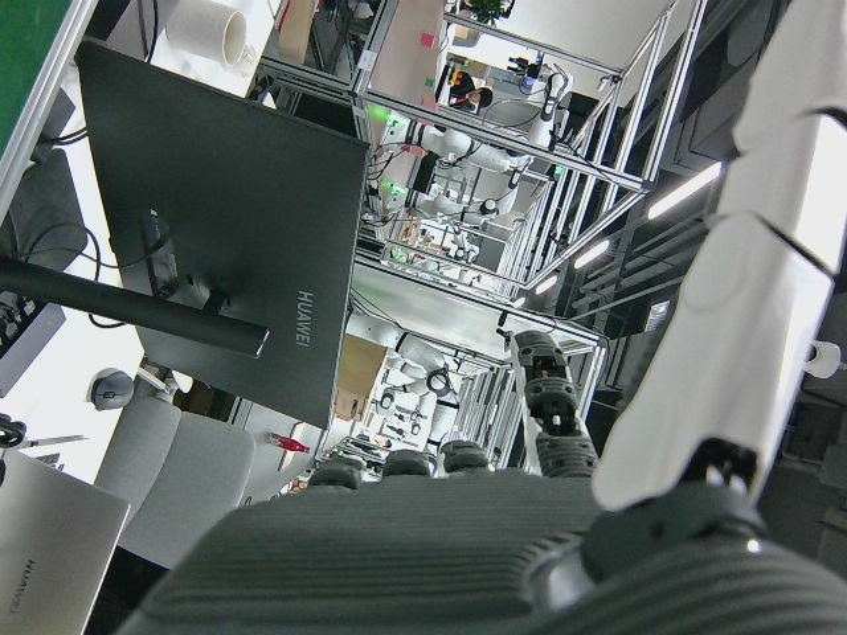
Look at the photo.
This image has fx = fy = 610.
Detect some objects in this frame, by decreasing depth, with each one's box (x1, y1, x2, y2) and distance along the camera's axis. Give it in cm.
gray office chair: [95, 397, 255, 569], 182.1 cm
computer mouse: [91, 370, 134, 410], 108.2 cm
white paper roll: [165, 0, 246, 66], 90.9 cm
silver laptop: [0, 450, 128, 635], 82.1 cm
black computer monitor: [77, 44, 368, 427], 67.8 cm

